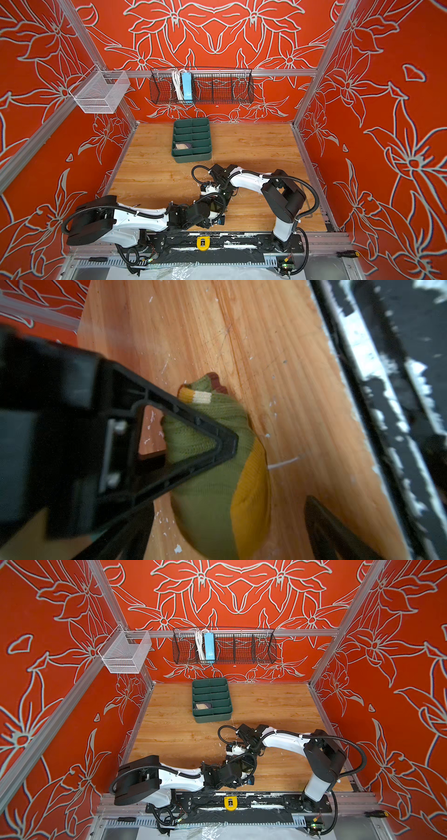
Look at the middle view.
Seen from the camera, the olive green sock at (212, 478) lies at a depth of 99 mm.
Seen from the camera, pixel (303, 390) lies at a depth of 106 mm.
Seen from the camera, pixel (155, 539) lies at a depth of 254 mm.
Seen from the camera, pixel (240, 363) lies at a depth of 136 mm.
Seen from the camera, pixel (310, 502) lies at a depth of 88 mm.
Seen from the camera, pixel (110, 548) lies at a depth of 62 mm.
